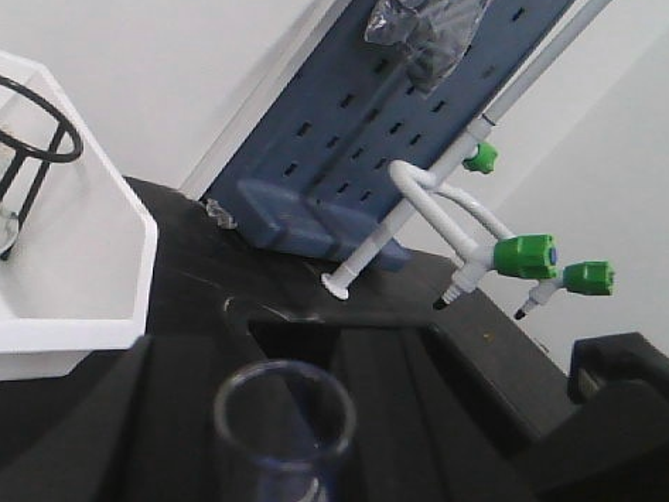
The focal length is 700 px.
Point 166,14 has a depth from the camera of 24.5 in.
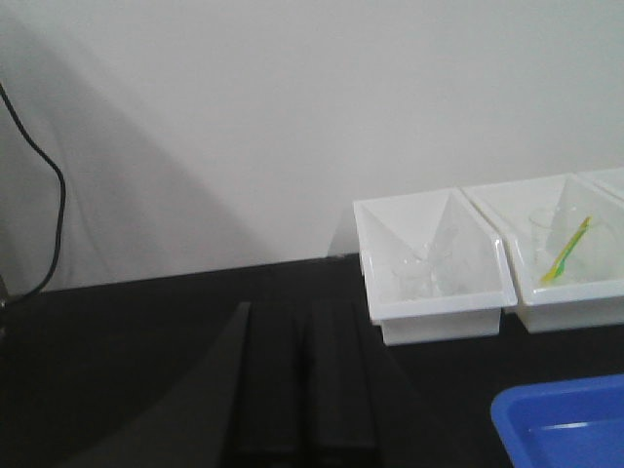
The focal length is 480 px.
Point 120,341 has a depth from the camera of 26.2 in.
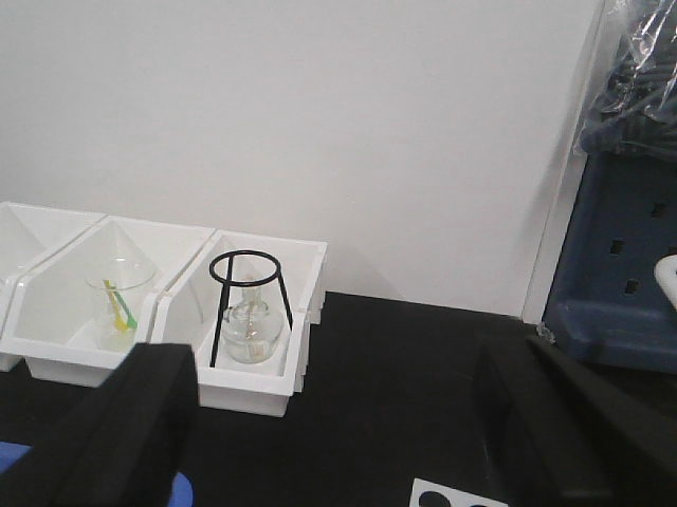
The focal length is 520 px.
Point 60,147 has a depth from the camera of 30.1 in.
